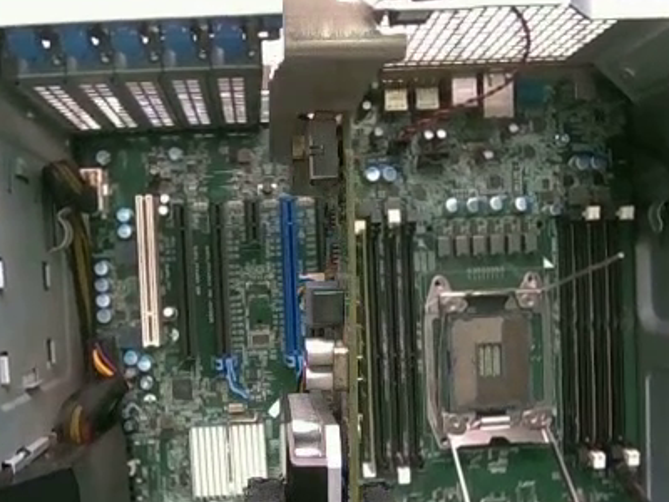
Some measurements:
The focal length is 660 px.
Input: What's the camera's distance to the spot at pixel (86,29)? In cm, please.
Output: 25.7 cm.
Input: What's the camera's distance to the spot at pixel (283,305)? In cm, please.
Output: 38.1 cm.
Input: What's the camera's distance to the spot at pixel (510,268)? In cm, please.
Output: 40.0 cm.
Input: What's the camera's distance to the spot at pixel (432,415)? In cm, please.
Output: 38.9 cm.
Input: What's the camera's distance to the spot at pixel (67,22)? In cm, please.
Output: 23.4 cm.
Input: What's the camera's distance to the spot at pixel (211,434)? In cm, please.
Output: 36.9 cm.
